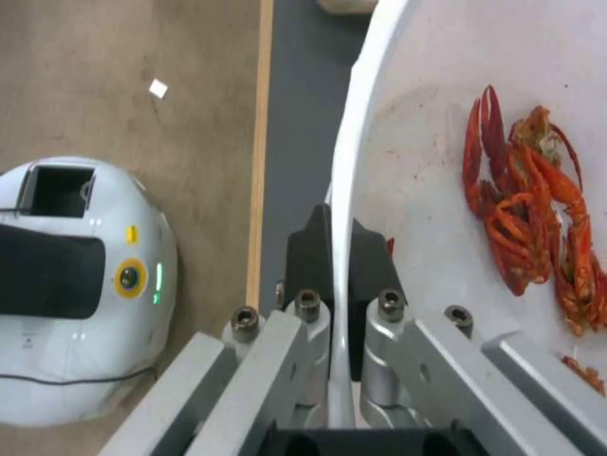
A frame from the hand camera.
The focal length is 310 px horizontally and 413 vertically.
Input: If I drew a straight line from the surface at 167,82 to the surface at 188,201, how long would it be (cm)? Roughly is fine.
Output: It comes to 39 centimeters.
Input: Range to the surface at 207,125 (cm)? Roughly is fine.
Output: The camera is 121 centimeters from the surface at 207,125.
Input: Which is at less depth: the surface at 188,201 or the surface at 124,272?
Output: Going with the surface at 124,272.
